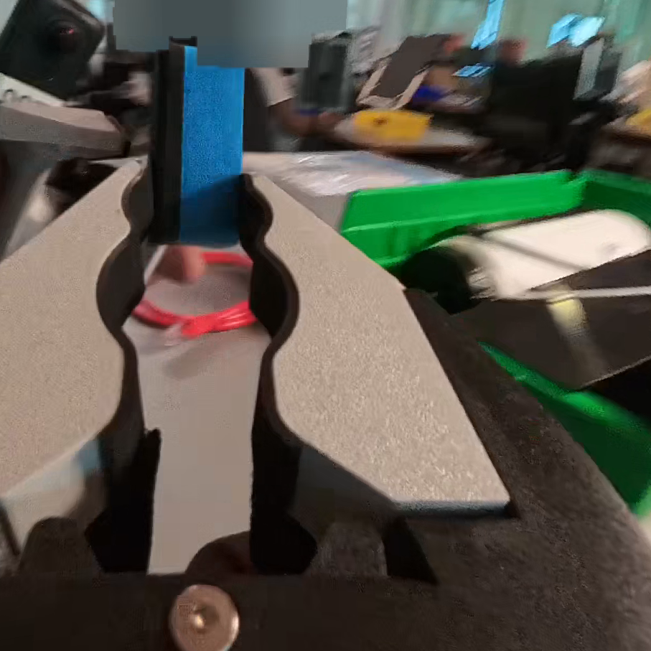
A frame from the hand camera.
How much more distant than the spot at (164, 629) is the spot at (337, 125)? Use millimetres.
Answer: 2883
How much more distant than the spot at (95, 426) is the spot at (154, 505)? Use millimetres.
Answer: 185
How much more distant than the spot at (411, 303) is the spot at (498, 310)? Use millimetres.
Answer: 256
